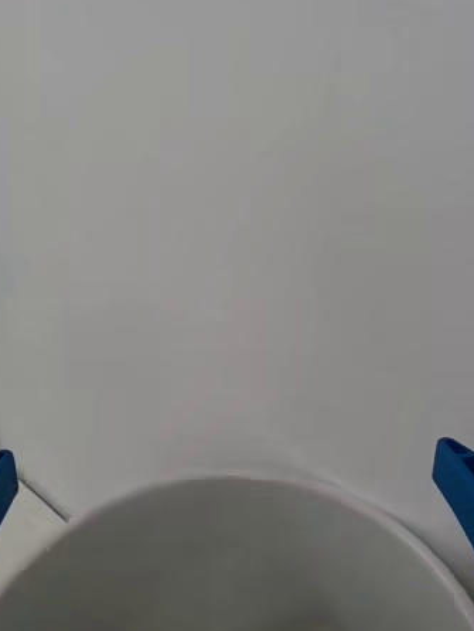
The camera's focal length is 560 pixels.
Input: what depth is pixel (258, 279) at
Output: Pixel (258, 279) sits about 26.0 centimetres away.
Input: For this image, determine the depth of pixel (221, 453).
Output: I'd estimate 33.4 centimetres.
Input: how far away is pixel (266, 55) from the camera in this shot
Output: The camera is 21.2 centimetres from pixel (266, 55).
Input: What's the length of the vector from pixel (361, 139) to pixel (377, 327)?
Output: 7.4 centimetres or so.
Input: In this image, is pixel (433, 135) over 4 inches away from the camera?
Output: Yes.
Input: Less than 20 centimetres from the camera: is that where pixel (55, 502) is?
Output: No.
